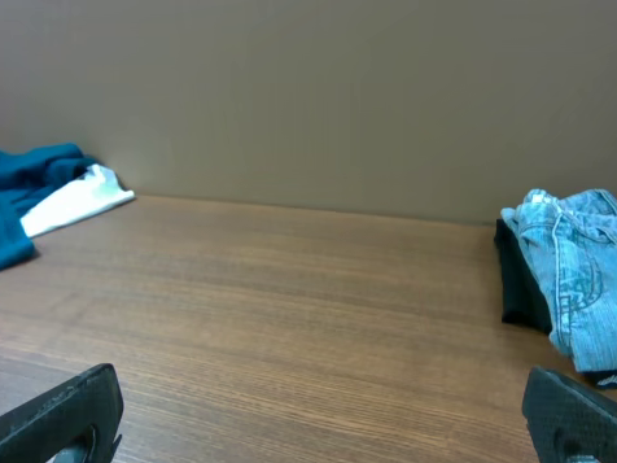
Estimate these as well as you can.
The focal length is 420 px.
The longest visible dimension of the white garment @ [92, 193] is 15.2 centimetres.
